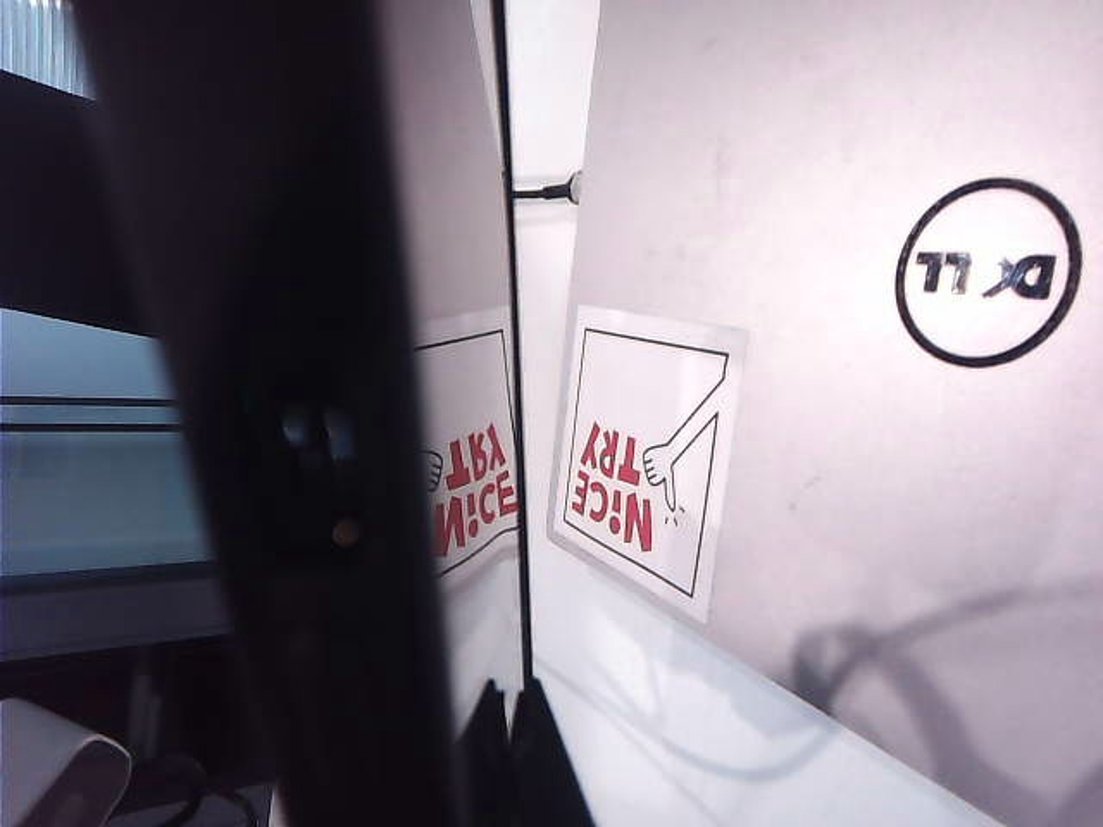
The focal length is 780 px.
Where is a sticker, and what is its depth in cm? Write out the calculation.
Pixel: (652, 383)
Opposite edges: (626, 575), (662, 319)
Size in pixels = √((662 - 626)² + (575 - 319)²) = 259 px
Actual size ≈ 9.0 cm
Distance from the camera = focal length · actual size / size in pixels = 780 · 9.0 / 259 = 27.1 cm
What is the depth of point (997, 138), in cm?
16.6
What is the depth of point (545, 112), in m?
0.363
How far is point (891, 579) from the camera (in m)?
0.186
